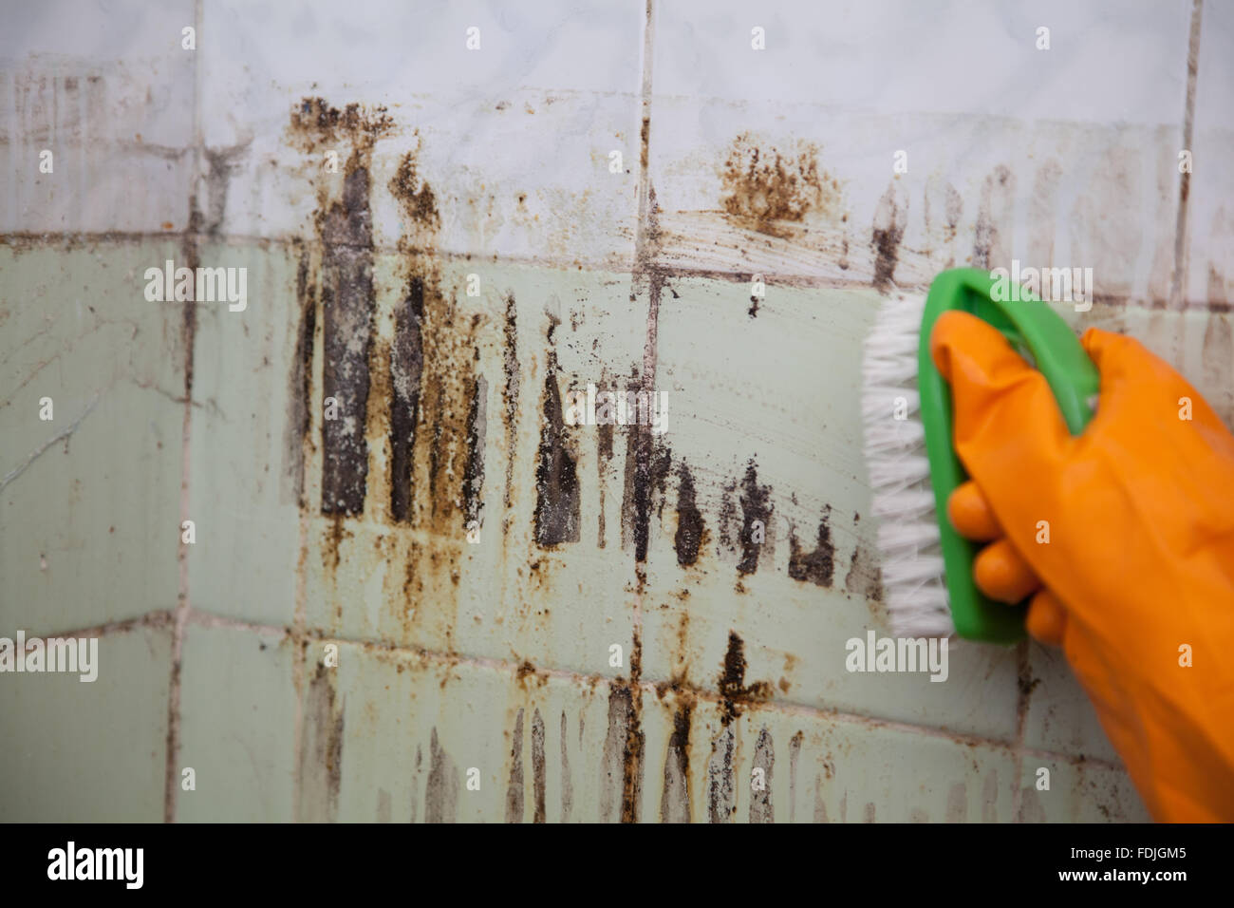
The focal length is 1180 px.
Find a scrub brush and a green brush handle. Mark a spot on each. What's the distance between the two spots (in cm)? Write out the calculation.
Scrub brush: pixel (932, 454), depth: about 44.0 cm
Green brush handle: pixel (939, 431), depth: about 43.5 cm
Gap in the image plane: about 0.8 cm
Depth gap = 44.0 - 43.5 = 0.5 cm
Total distance = sqrt(gap in the image plane^2 + depth gap^2) = sqrt(0.8^2 + 0.5^2) = 0.9 cm
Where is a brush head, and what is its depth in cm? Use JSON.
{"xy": [904, 475], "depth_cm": 45.2}
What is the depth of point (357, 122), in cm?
50.4
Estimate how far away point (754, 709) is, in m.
0.498
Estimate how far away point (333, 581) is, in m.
0.527
